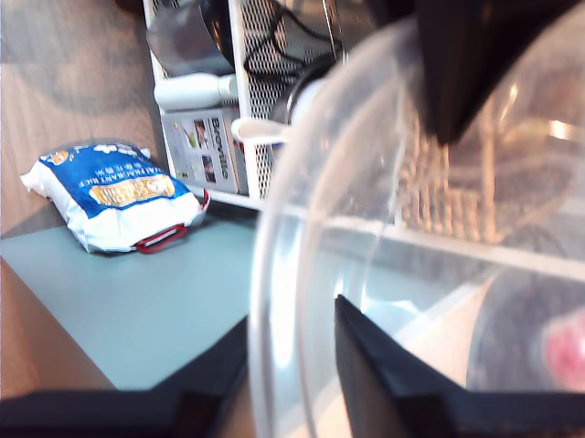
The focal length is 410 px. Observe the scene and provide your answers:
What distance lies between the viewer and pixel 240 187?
83.3cm

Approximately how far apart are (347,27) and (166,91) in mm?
426

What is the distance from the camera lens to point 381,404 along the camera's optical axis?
8.2 centimetres

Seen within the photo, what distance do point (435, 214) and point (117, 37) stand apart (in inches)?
37.30

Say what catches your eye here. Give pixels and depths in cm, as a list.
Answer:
- blue-and-white bag (114, 192): 86.3 cm

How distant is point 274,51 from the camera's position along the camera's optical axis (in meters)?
0.760

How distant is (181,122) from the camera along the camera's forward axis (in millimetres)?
935

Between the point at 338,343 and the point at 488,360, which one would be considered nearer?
the point at 338,343

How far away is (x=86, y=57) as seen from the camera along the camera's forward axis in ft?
3.323

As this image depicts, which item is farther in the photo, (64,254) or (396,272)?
(64,254)

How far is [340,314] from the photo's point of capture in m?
0.116

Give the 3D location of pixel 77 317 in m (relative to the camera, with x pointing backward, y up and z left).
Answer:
(-0.566, -0.133, 0.299)

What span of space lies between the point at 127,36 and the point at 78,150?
33.1 centimetres

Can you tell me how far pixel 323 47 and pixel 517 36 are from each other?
72.6 cm

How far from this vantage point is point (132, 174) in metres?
0.912

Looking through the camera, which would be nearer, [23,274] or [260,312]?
[260,312]

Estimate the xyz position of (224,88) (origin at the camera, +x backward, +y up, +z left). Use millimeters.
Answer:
(-786, 247, 139)

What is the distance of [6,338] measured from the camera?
3.153ft
